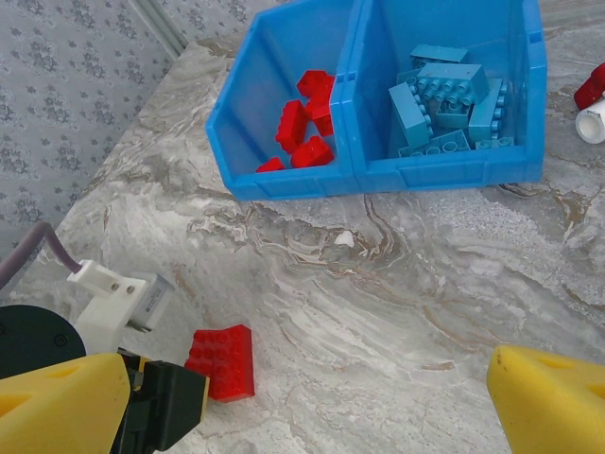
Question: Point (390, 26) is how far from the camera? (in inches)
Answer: That's 17.2 inches.

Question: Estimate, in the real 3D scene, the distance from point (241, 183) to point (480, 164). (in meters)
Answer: About 0.237 meters.

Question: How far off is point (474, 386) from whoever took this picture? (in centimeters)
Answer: 26.9 centimeters, roughly.

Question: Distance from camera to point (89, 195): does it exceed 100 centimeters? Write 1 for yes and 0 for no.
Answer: 0

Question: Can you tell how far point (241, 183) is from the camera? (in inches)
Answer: About 16.0 inches from the camera.

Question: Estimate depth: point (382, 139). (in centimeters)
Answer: Point (382, 139) sits about 38.6 centimeters away.

